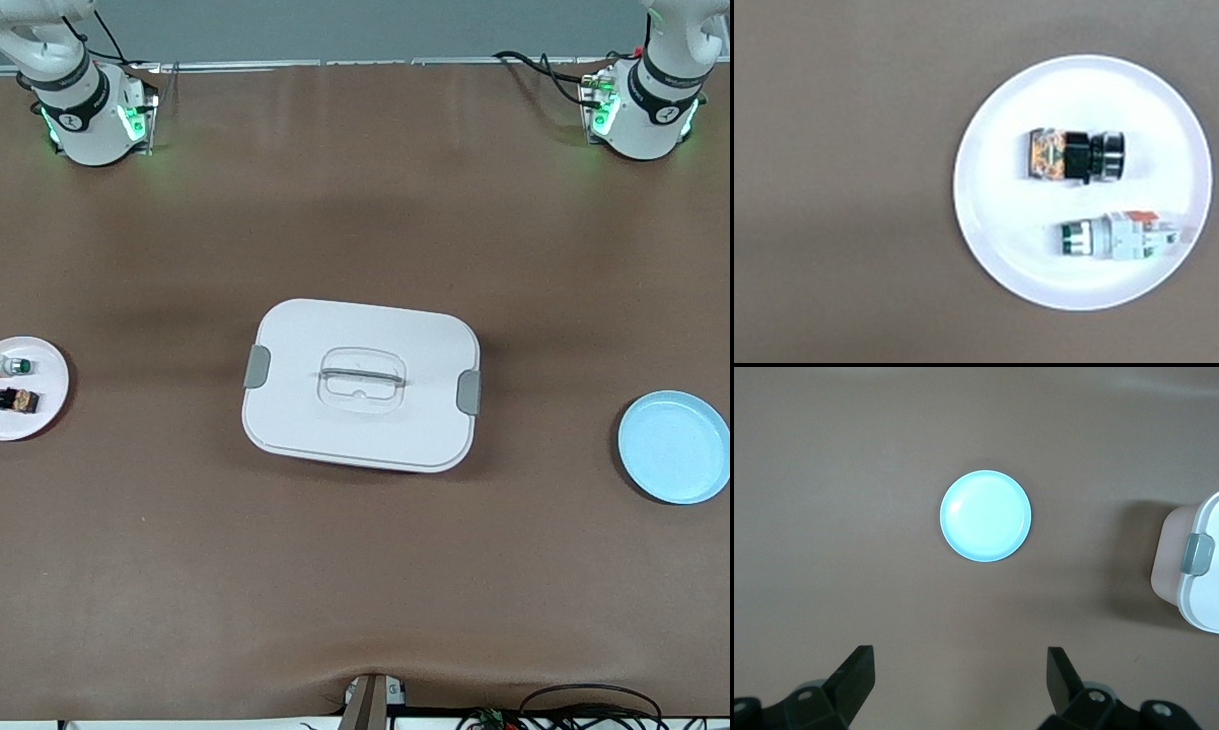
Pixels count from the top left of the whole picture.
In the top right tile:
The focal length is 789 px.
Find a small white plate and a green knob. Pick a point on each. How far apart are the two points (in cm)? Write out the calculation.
Small white plate: pixel (1177, 140), depth ≈ 56.4 cm
Green knob: pixel (1122, 234), depth ≈ 55.4 cm
Difference across the image ≈ 8.0 cm
Depth difference = 56.4 - 55.4 = 1.0 cm
Total distance = √(difference across the image² + depth difference²) = √(8.0² + 1.0²) = 8.1 cm
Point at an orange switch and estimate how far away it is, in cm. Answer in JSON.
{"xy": [1075, 153], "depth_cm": 54.6}
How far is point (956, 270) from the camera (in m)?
0.60
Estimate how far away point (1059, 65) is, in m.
0.56
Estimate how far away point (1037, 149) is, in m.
0.55
